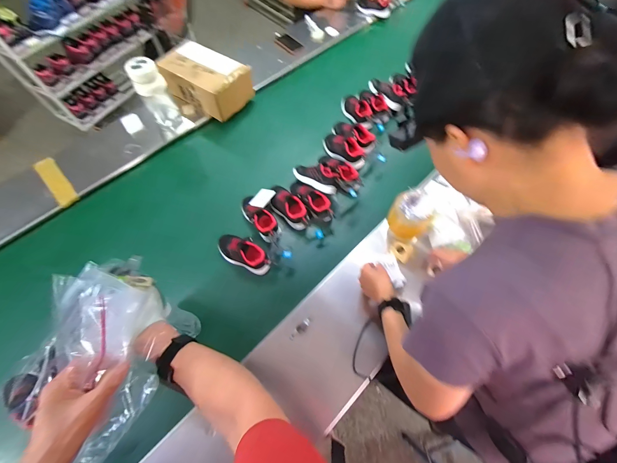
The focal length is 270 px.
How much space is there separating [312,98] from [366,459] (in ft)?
5.392

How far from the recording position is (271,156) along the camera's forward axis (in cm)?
108.5

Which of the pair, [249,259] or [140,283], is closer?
[140,283]

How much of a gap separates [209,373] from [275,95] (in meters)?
1.151

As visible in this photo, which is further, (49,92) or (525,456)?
(49,92)

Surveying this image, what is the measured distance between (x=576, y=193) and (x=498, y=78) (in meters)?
0.145

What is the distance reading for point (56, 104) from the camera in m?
1.606

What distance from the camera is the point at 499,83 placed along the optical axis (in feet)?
0.837

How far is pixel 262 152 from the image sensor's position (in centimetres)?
107.9

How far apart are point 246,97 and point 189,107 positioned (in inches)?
9.01

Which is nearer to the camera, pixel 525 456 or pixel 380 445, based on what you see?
pixel 525 456

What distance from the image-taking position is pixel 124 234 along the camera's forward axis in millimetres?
854

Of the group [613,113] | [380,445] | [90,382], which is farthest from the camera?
[380,445]

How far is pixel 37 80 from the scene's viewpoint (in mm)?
1410

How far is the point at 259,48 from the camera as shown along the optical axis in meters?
1.208

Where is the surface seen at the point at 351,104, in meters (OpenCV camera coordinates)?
(0.160, -0.470, 0.992)

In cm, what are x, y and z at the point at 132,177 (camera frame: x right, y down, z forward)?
(-60.3, -18.6, 91.3)

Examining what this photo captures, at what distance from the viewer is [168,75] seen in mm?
972

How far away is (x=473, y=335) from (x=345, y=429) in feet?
3.620

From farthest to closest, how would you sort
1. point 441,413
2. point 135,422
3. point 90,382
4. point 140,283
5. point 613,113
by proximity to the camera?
1. point 135,422
2. point 140,283
3. point 441,413
4. point 90,382
5. point 613,113

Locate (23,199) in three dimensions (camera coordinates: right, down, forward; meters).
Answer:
(-1.154, -0.128, 1.082)

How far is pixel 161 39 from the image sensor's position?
1.778 m

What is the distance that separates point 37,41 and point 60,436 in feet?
6.071
